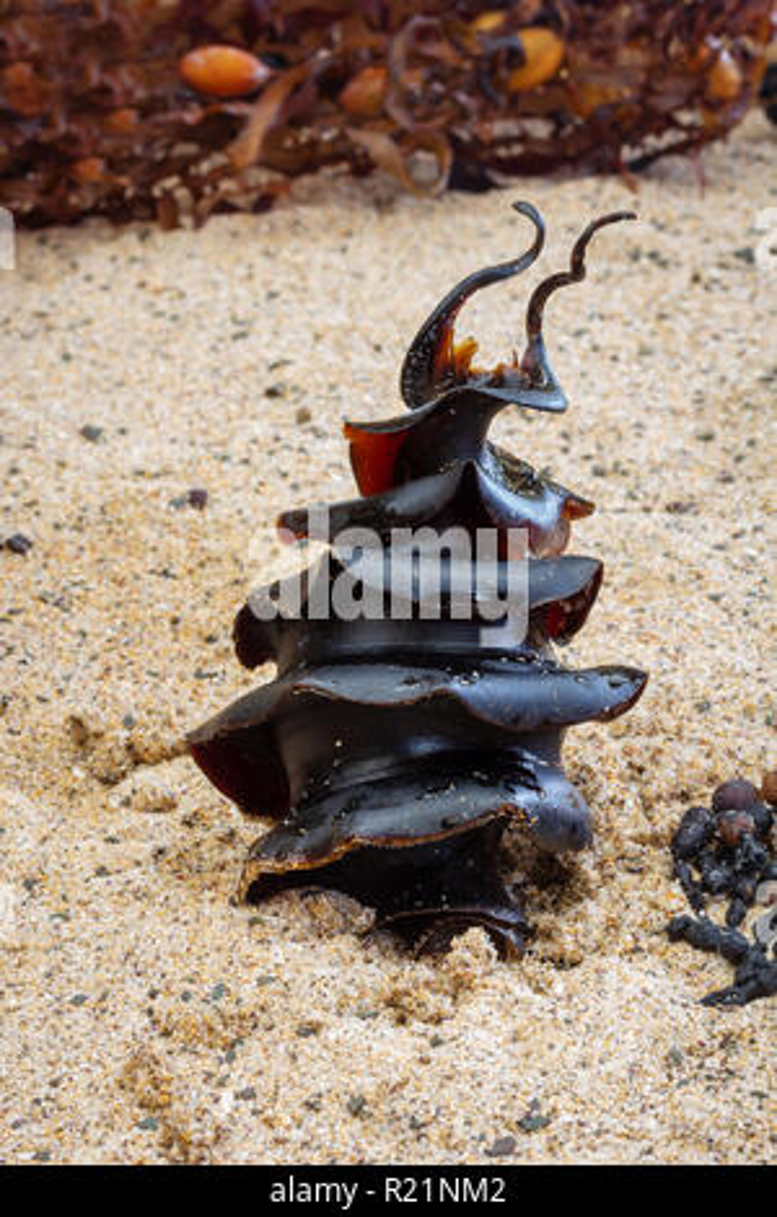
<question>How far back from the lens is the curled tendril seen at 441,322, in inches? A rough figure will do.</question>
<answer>Close to 20 in.</answer>
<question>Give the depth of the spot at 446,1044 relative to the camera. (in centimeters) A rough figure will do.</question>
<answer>The depth is 48 cm.</answer>
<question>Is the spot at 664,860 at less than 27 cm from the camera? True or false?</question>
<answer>false</answer>
